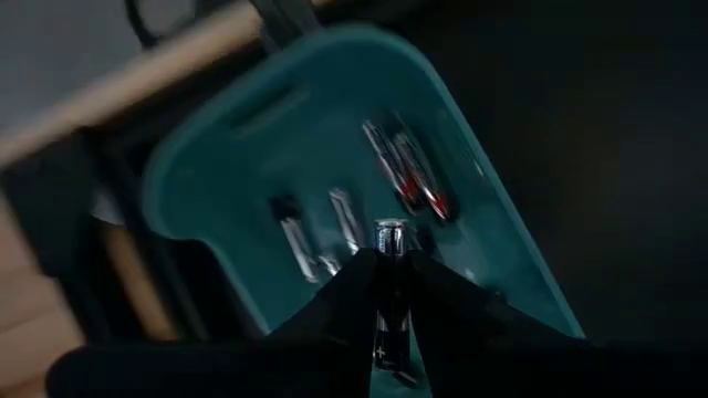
depth of the teal tray @ <222, 166>
Give it in cm. approx. 14.2 cm
depth of the point at <356, 121>
Give it in cm. approx. 15.4 cm
depth of the point at <469, 42>
Give it in cm. approx. 14.6 cm
depth of the point at <351, 249>
Give it in cm. approx. 16.5 cm
depth of the point at <405, 207>
Give it in cm. approx. 15.7 cm
depth of the point at <135, 307>
Give it in cm. approx. 20.0 cm
